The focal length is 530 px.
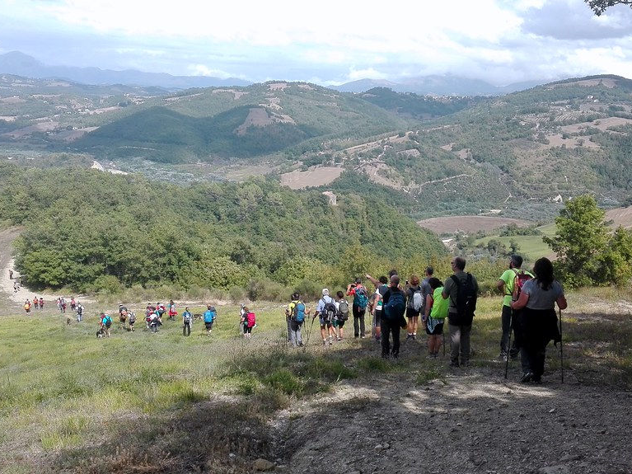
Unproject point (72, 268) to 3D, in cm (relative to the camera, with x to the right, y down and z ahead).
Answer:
(-3049, 394, 6867)

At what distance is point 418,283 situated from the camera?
12307 mm

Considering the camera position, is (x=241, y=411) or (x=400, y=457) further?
(x=241, y=411)

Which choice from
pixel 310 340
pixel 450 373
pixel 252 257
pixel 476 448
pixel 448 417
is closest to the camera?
pixel 476 448

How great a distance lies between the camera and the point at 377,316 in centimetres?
1225

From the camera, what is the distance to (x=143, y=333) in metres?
26.0

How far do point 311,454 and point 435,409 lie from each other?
1771 mm

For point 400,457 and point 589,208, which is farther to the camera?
point 589,208

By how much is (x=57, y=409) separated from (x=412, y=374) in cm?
529

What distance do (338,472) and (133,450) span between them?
207 cm

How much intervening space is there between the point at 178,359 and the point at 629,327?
33.0 feet

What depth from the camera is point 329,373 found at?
8.41m

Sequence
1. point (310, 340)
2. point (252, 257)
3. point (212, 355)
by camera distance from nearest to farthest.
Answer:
1. point (212, 355)
2. point (310, 340)
3. point (252, 257)

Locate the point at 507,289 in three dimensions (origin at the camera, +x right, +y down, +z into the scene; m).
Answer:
(3.09, 0.85, 8.43)

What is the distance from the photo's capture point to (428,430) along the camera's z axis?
5610 mm

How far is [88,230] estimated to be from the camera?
77.1 metres

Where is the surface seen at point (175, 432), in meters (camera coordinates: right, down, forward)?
(-1.53, 2.14, 5.93)

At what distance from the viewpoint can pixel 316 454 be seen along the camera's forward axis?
5359 millimetres

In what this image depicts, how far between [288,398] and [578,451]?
12.2 ft

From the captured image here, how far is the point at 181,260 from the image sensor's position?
72733mm

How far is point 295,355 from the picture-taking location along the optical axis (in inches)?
394

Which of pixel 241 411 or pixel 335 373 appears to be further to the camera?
pixel 335 373

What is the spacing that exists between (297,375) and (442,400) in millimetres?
2522
